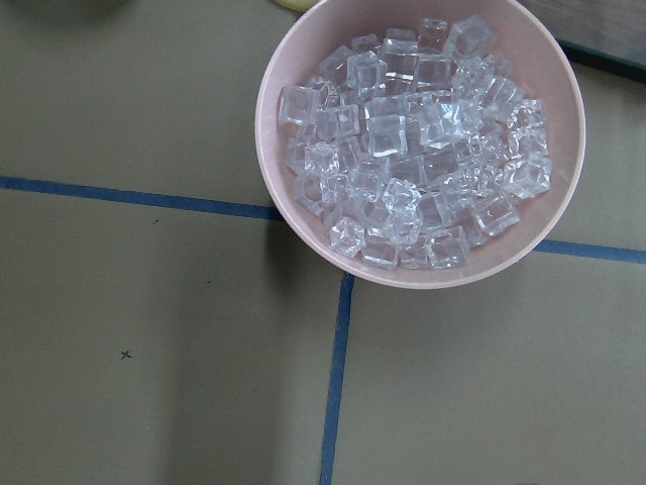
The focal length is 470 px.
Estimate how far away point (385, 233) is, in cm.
31.2
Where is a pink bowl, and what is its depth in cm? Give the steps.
Position in the image: (335, 20)
Edges: (256, 144), (583, 144)
Apparent size = 583 − 256 = 327 px
Real size ≈ 20.4 cm
Distance = focal length × real size ÷ apparent size = 470 × 20.4 ÷ 327 = 29.3 cm
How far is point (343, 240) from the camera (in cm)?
31.0
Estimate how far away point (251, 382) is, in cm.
36.3
